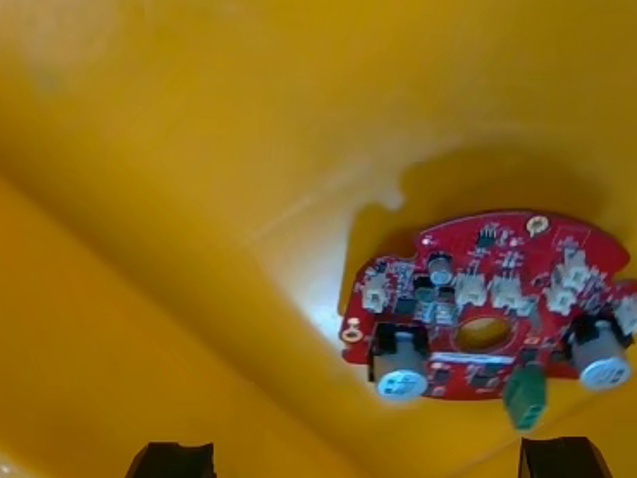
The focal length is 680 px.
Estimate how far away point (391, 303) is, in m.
0.204
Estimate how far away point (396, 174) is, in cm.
19.5
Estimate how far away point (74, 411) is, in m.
0.165
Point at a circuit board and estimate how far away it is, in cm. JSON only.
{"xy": [534, 277], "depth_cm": 20.1}
